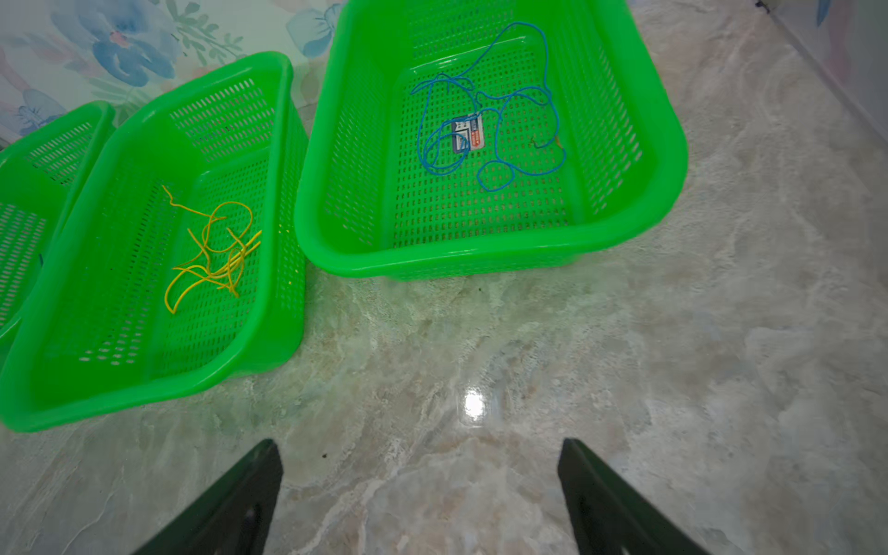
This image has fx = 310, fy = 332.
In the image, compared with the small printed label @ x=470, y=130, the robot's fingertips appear lower.
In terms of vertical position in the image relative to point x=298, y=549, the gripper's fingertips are further up.
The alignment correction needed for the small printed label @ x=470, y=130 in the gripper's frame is 5.1 centimetres right and 6.9 centimetres up.
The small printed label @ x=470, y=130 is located 35.1 centimetres from the end effector's fingertips.
